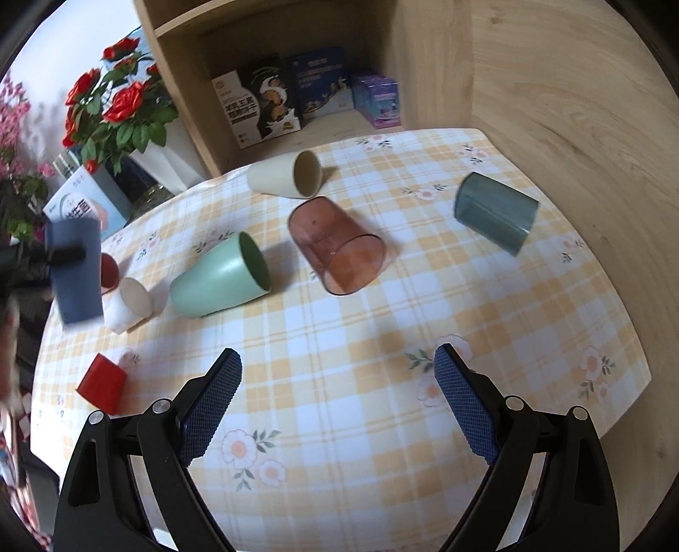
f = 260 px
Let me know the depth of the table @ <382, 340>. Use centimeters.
23.2 cm.
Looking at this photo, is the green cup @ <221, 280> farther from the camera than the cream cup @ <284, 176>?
No.
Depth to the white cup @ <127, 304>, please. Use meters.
0.259 m.
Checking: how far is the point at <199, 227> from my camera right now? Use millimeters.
389 mm.
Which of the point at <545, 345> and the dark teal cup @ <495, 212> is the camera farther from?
The dark teal cup @ <495, 212>.
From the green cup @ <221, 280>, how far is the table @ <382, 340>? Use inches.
6.4 in.
